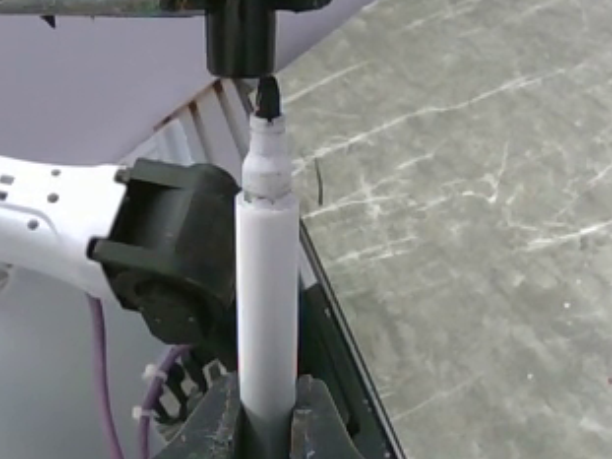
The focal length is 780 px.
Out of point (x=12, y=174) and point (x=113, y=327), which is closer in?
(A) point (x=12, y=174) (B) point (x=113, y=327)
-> (A) point (x=12, y=174)
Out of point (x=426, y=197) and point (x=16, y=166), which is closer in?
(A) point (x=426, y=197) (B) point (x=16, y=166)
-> (B) point (x=16, y=166)
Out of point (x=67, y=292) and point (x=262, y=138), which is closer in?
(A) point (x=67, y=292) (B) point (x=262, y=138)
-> (B) point (x=262, y=138)
